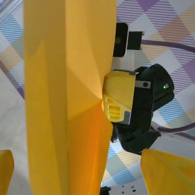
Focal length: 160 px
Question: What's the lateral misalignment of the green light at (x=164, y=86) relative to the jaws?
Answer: 0.143 metres to the right.

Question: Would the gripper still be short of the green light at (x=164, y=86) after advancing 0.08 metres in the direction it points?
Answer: Yep.

